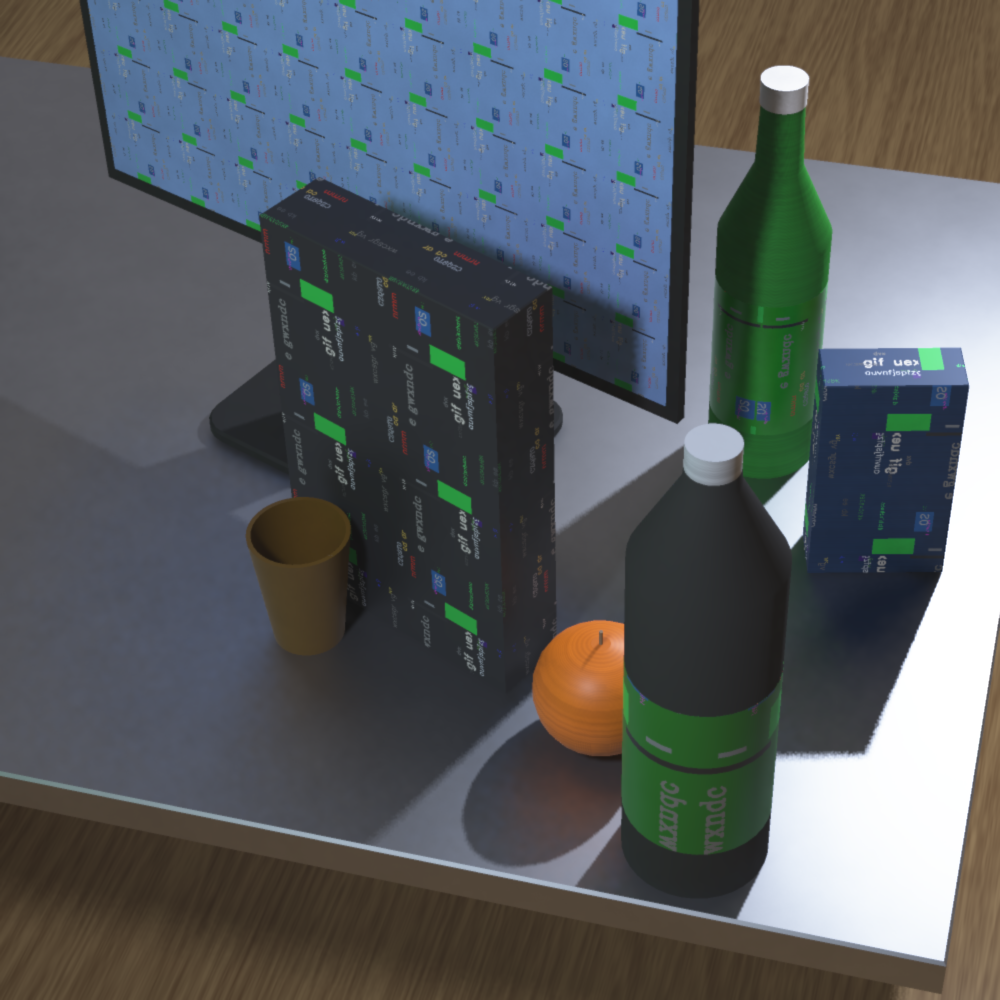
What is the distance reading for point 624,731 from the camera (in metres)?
1.275

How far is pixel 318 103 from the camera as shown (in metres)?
1.486

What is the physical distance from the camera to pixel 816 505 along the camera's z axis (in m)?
1.478

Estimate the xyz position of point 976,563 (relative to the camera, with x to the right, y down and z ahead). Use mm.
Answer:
(321, 43, 1522)

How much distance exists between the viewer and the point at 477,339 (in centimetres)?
126.3

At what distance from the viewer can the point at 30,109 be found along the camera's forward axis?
1982 millimetres

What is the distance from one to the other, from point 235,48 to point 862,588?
55.1 centimetres

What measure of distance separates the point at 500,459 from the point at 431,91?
10.08 inches

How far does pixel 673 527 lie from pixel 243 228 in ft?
1.861

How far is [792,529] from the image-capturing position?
155.2 centimetres

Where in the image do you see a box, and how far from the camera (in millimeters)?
(421, 422), 1343 millimeters

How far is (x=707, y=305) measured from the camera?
1.744 m

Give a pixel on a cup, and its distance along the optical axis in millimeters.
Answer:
[308, 588], 1423 millimeters

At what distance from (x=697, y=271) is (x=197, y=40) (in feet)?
1.503

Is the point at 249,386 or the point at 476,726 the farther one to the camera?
the point at 249,386

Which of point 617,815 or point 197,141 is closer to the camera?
point 617,815

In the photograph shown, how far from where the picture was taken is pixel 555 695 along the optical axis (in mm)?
1361

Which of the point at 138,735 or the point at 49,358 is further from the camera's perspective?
the point at 49,358

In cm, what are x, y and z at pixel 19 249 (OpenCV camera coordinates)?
(-38.8, -20.2, 182.4)
